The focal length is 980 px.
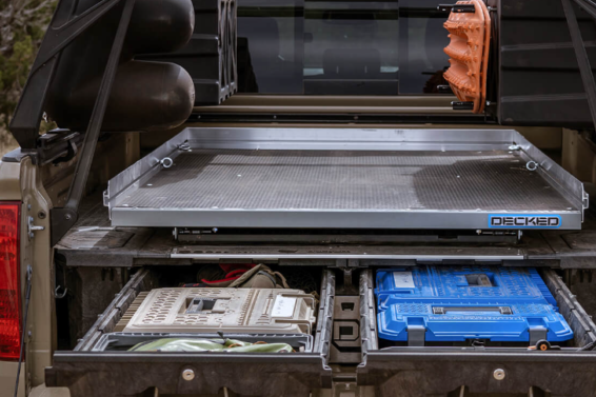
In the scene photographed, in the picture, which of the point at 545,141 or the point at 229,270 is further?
the point at 545,141

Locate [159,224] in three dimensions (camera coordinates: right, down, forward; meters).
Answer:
(-0.43, 0.08, 3.12)

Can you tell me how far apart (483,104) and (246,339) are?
165cm

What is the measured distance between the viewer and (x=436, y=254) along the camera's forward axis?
3106mm

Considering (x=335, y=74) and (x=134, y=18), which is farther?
(x=335, y=74)

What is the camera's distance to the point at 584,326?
8.84 ft

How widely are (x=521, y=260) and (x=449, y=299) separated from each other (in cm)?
30

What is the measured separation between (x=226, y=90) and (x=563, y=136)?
1555 mm

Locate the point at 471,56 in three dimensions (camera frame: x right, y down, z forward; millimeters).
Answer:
(686, -563, 3879)

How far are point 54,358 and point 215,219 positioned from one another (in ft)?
2.96

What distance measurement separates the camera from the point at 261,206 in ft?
10.5

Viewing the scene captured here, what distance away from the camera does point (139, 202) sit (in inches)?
130

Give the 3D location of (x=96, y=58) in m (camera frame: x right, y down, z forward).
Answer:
(-0.71, -0.50, 3.56)

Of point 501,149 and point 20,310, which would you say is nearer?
point 20,310

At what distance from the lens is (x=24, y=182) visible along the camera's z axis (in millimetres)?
2993

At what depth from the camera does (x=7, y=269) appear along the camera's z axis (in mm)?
3007

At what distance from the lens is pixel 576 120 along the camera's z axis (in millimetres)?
3633

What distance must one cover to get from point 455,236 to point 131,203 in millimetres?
1071

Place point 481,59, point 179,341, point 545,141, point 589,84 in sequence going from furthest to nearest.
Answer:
1. point 545,141
2. point 481,59
3. point 589,84
4. point 179,341

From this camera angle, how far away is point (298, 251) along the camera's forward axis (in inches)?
123

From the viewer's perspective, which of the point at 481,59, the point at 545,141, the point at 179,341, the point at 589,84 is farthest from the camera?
the point at 545,141

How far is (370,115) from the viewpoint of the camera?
4665mm

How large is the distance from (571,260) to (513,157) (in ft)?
4.37
